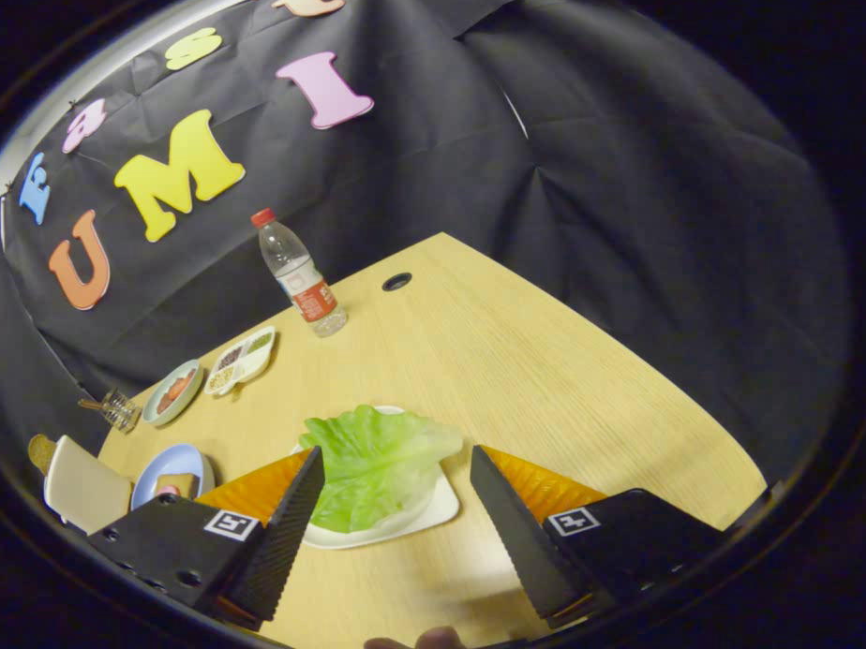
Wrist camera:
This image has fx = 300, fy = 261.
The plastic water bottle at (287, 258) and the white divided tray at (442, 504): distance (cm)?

38.8

